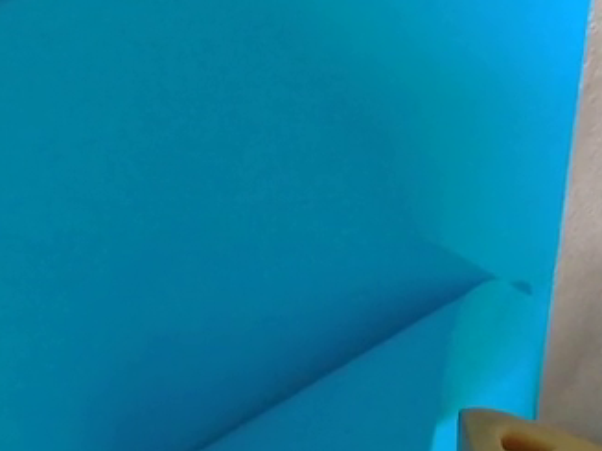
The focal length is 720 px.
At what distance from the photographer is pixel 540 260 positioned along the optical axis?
9.7 centimetres

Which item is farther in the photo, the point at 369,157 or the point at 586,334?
the point at 586,334

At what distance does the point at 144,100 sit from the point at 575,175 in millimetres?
64

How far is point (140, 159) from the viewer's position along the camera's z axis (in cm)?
5.8

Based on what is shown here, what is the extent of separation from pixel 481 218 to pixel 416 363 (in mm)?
19

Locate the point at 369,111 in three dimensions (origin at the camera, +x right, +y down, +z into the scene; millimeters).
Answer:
(7, -11, 69)

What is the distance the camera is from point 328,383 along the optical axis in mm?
82

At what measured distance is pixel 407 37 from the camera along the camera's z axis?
0.221 feet

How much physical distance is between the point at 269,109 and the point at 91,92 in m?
0.015

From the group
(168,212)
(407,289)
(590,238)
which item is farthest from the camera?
(590,238)

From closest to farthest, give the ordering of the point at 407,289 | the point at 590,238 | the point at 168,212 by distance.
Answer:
the point at 168,212 < the point at 407,289 < the point at 590,238

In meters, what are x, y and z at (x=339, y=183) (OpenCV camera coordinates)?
(0.004, -0.004, 0.071)

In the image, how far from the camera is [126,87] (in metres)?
0.055

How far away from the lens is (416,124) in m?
0.073

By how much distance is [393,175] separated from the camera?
0.245ft

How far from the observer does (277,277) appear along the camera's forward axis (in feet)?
0.235

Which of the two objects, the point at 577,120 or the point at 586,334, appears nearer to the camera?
the point at 577,120

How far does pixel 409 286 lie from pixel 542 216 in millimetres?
23

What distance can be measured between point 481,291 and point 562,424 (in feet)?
0.180

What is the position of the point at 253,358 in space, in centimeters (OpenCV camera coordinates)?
(-0.5, 1.3, 7.4)

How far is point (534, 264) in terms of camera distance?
97mm

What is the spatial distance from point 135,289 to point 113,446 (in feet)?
0.052
